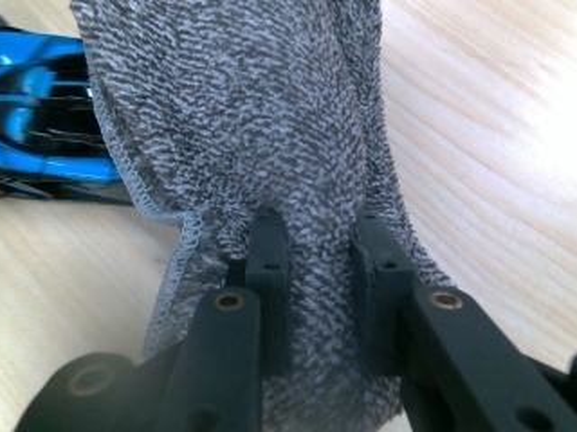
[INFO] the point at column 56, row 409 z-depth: 5.0 centimetres
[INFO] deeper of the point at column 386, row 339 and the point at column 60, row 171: the point at column 60, row 171
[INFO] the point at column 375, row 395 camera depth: 8.4 centimetres
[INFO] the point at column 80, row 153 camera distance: 13.9 centimetres
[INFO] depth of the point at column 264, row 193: 9.5 centimetres
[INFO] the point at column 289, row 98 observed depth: 9.3 centimetres
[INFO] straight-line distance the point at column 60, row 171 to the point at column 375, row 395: 12.6 centimetres
